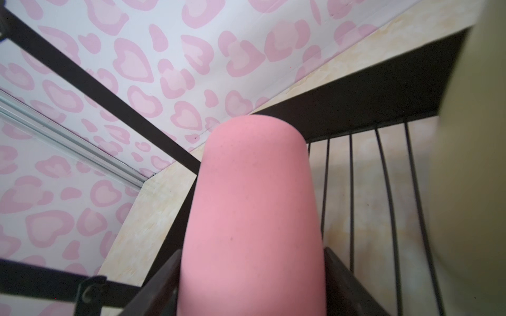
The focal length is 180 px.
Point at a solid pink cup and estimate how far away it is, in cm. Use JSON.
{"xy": [253, 267], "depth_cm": 6.1}
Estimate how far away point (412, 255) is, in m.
0.103
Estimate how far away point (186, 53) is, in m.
0.312
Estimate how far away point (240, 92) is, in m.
0.356
